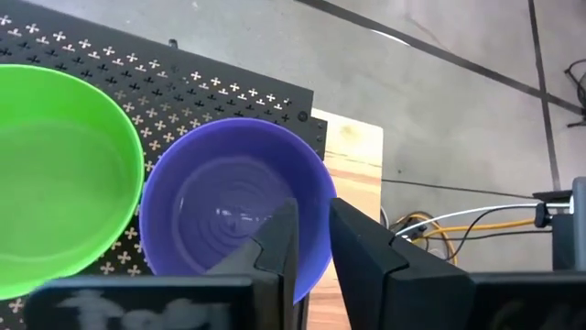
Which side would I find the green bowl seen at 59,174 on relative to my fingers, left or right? Left
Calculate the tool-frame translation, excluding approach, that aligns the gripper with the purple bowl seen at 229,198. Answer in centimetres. 5.6cm left, then 4.7cm down
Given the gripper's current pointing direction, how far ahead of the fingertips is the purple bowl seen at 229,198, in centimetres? 10.3cm
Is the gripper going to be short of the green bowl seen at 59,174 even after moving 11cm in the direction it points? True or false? False
